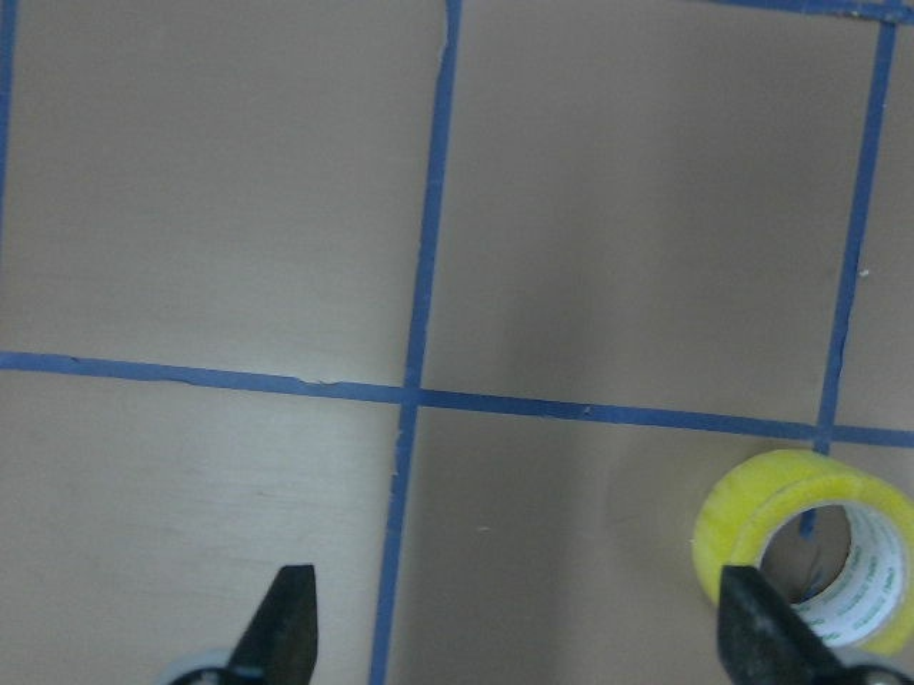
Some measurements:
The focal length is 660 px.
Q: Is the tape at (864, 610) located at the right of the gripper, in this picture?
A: Yes.
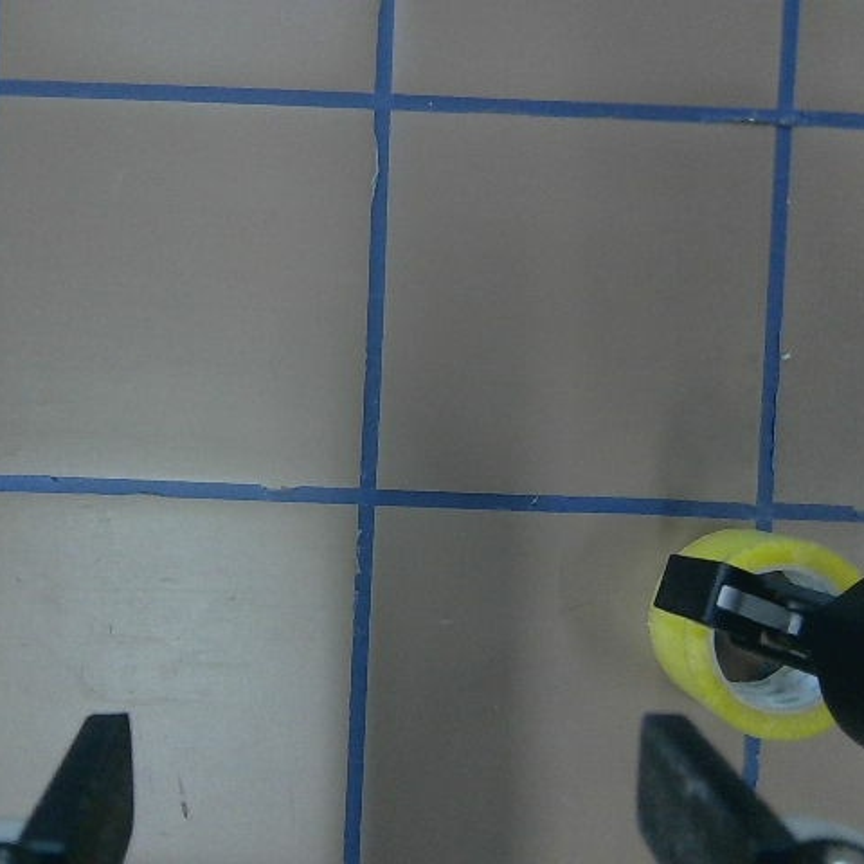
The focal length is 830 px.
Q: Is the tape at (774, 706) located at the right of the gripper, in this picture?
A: Yes.
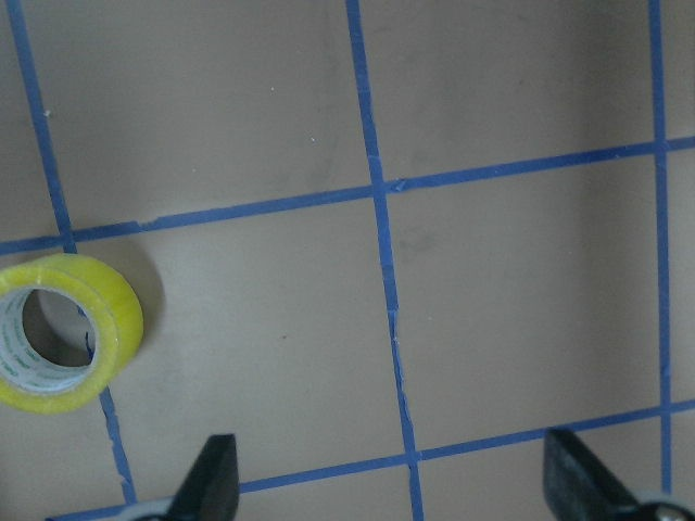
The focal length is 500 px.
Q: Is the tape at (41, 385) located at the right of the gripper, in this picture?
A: No.
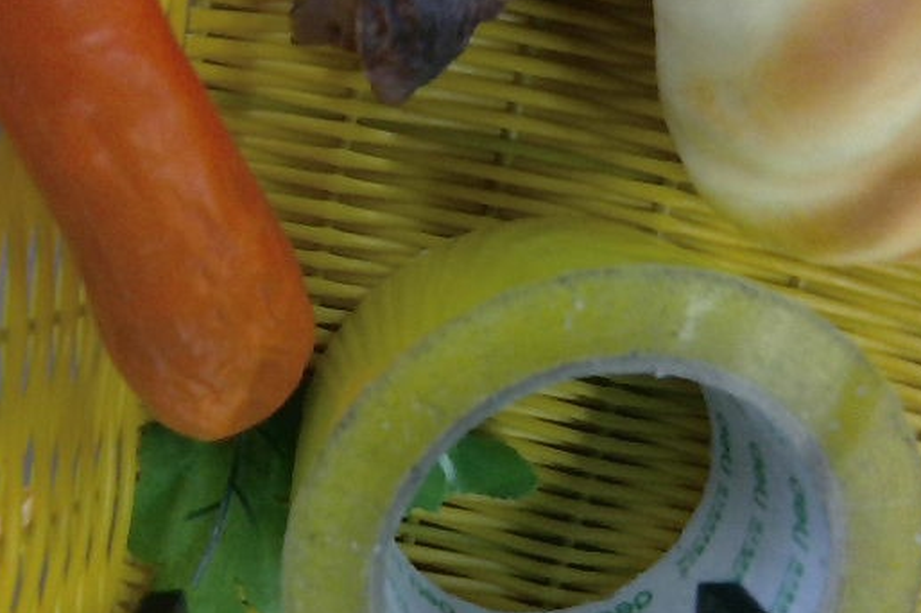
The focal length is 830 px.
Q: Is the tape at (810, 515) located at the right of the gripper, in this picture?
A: Yes.
